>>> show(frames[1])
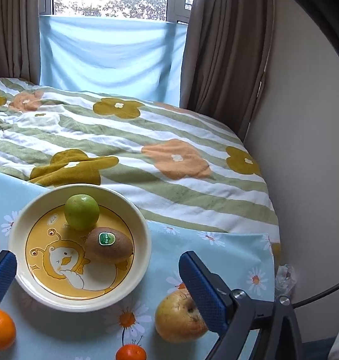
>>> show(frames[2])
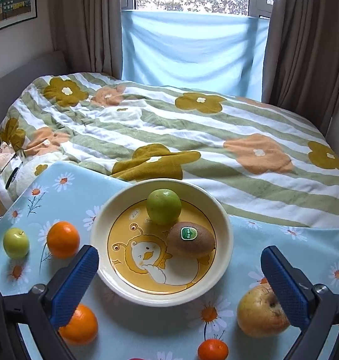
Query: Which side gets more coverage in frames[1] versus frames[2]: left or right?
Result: right
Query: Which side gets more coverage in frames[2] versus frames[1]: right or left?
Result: left
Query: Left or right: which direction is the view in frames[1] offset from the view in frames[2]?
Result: right
